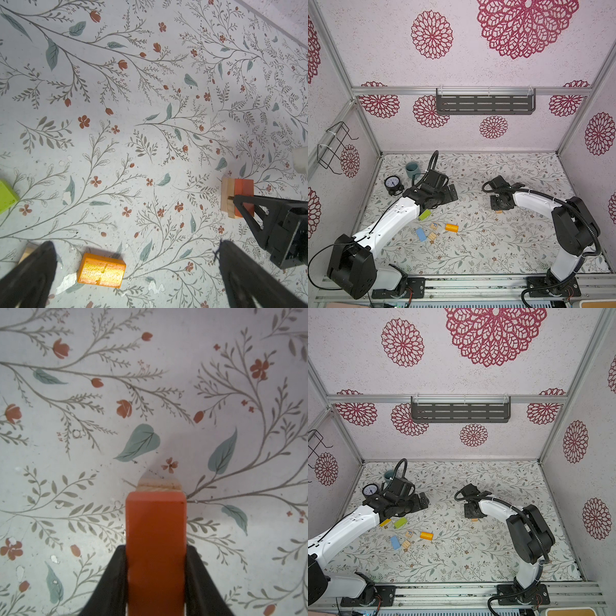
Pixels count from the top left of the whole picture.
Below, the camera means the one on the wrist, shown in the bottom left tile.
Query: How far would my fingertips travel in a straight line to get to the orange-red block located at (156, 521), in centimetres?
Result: The gap from the gripper tips to the orange-red block located at (156, 521) is around 2.6cm.
